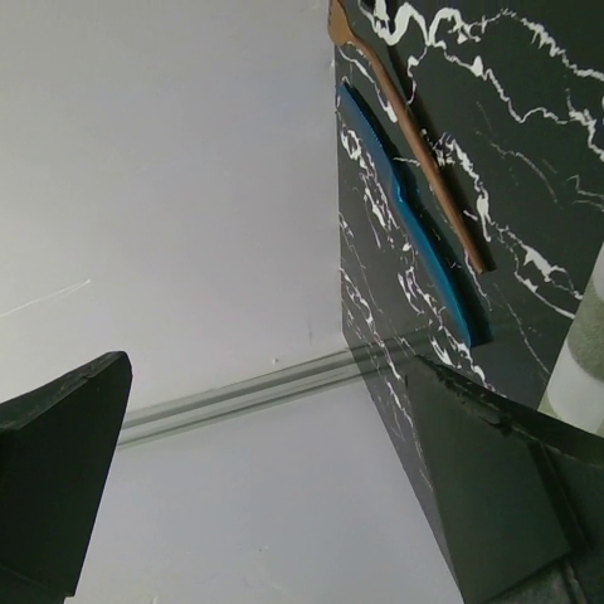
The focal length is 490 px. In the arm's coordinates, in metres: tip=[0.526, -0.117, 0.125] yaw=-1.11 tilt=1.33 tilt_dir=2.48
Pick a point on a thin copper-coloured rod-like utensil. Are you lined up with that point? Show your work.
Thin copper-coloured rod-like utensil: at (340, 30)
Going straight down, the gripper lands at: (600, 283)
Error right in the image: about -0.189 m
Error up in the image: about -0.078 m (measured in the arm's xy plane; from this camera angle, the point appears above the landing spot)
Image right, in the arm's axes = (cos(yaw), sin(yaw)) = (cos(-1.11), sin(-1.11)) = (0.445, -0.896)
Image up, in the arm's axes = (-sin(yaw), cos(yaw)) = (0.896, 0.445)
Move = error right * image right + error up * image up = -0.189 * (0.445, -0.896) + (-0.078) * (0.896, 0.445) = (-0.154, 0.135) m
Goal = tip + move = (0.526, -0.117) + (-0.154, 0.135) = (0.372, 0.018) m
Distance to move = sqrt((-0.154)^2 + 0.135^2) = 0.205 m
Lined up (within 0.02 m)? 0.205 >= 0.02, so no
